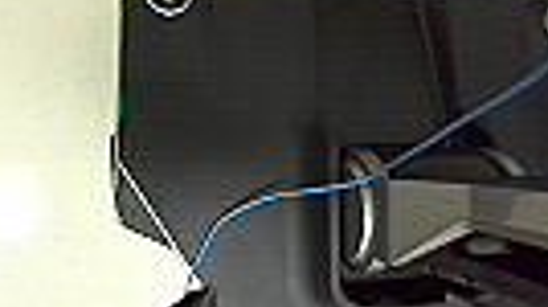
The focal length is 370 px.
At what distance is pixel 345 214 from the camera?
0.369 m

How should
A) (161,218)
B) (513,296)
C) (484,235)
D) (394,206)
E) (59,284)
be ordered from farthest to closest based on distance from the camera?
1. (59,284)
2. (161,218)
3. (394,206)
4. (484,235)
5. (513,296)

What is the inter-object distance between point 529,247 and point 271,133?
25.3 cm

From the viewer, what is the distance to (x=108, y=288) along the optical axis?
2.176 feet

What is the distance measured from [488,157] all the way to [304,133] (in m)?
0.191

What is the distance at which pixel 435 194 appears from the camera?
28.1cm

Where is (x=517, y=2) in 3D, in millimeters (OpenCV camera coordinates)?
(338, -211, 518)

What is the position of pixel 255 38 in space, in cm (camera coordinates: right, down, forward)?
(-2.1, -13.3, 42.7)

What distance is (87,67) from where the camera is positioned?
2.166 feet

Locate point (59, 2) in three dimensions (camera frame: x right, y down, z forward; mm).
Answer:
(-385, -272, 650)

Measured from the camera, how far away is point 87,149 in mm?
660

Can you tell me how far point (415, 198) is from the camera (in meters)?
0.296

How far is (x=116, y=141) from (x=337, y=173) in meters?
0.237

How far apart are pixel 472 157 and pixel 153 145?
334 mm

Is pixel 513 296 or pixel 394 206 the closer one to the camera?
pixel 513 296

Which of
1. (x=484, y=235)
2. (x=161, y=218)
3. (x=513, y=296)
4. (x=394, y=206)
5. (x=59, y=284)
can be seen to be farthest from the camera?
(x=59, y=284)

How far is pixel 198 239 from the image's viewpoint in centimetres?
38.9

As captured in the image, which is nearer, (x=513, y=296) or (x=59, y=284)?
(x=513, y=296)

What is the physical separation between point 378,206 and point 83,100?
1.836 feet

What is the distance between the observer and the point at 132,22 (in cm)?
40.3

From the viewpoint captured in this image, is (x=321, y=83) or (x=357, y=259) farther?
(x=321, y=83)

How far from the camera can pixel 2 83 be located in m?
0.633

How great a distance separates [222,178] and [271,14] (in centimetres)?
20.1
